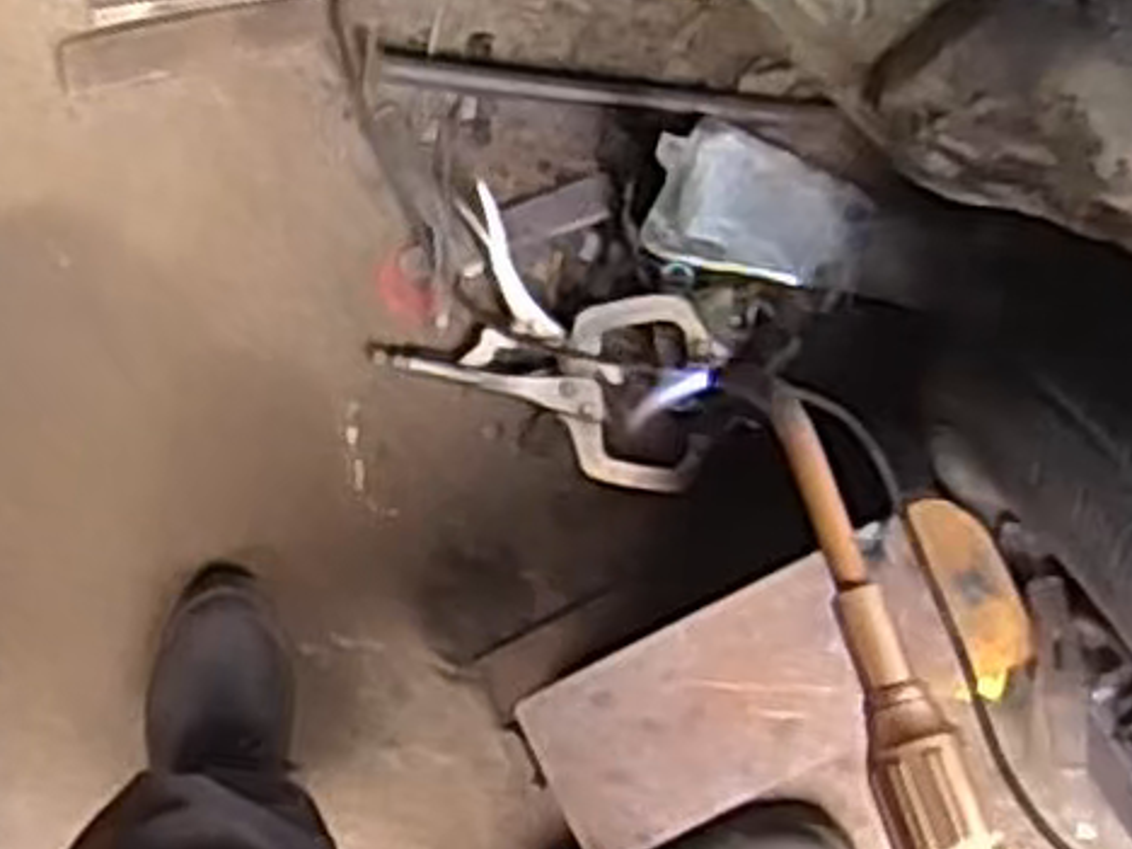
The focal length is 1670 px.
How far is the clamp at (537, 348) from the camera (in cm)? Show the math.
Endpoints: (389, 343), (658, 494)
True span ≈ 23.8 cm
Apparent span = √((658 − 389)² + (494 − 343)²) = 308 px
Distance = focal length × true span ÷ apparent span = 1670 × 23.8 ÷ 308 = 129.0 cm
